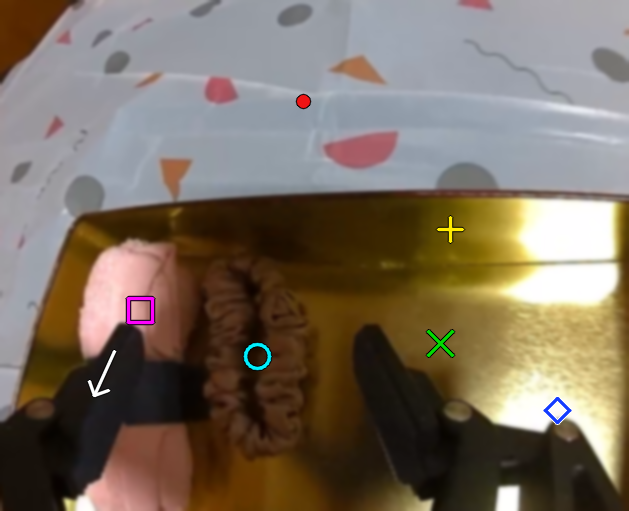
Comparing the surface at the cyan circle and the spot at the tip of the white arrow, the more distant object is the surface at the cyan circle.
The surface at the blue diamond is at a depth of 12 centimeters.
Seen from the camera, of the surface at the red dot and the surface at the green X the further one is the surface at the red dot.
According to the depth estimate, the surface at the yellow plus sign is 13 centimeters from the camera.
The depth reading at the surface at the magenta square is 15 centimeters.
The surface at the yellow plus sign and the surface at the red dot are 12 centimeters apart.
